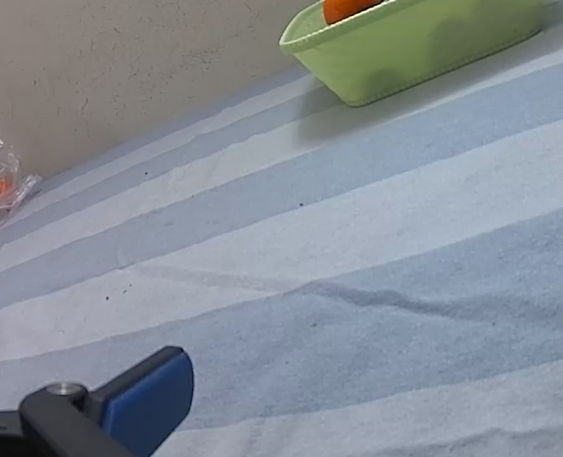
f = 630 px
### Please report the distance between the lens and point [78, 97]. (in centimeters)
The camera is 63.8 centimeters from point [78, 97].

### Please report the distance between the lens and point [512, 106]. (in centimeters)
The camera is 26.3 centimeters from point [512, 106].

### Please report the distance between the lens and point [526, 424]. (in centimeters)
The camera is 13.4 centimeters from point [526, 424].

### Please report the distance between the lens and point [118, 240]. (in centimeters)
The camera is 38.0 centimeters from point [118, 240].

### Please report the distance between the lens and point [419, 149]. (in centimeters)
The camera is 27.4 centimeters from point [419, 149].

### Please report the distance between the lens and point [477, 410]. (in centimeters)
The camera is 14.6 centimeters from point [477, 410].

